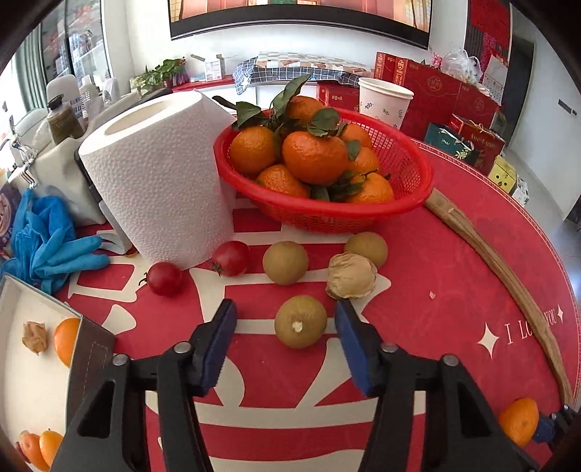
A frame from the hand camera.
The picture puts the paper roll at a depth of 81 mm.
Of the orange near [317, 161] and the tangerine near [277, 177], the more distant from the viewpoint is the tangerine.
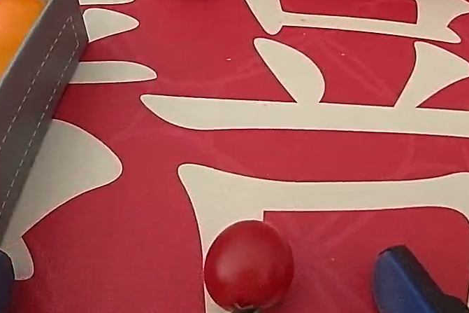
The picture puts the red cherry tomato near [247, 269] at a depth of 95 mm.
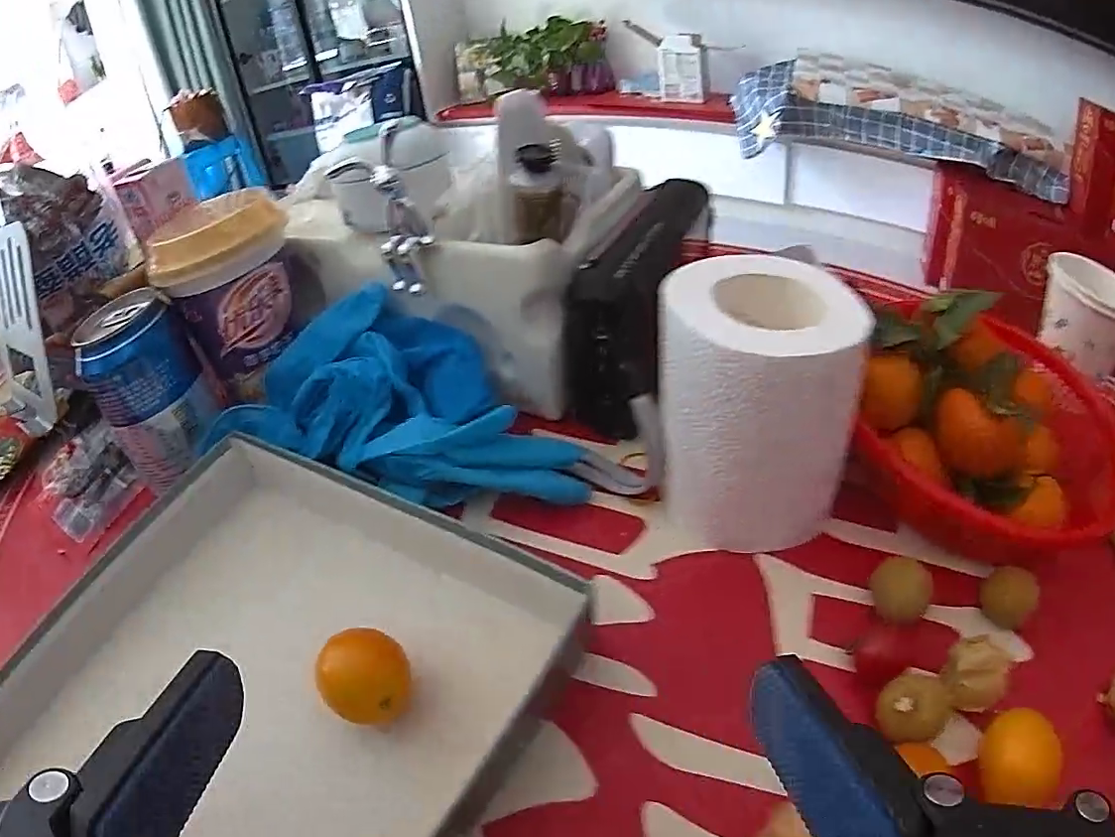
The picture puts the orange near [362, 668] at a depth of 191 mm.
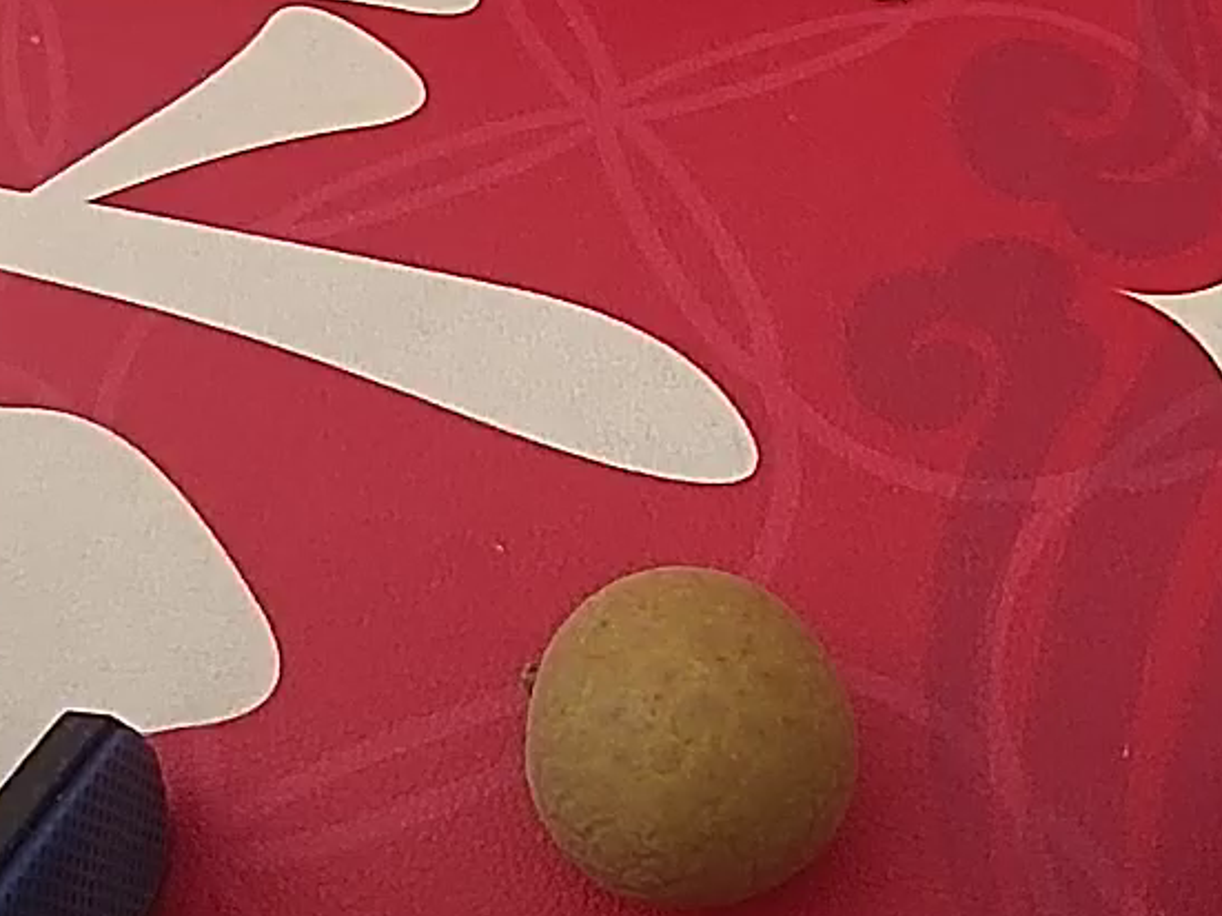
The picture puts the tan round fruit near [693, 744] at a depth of 93 mm.
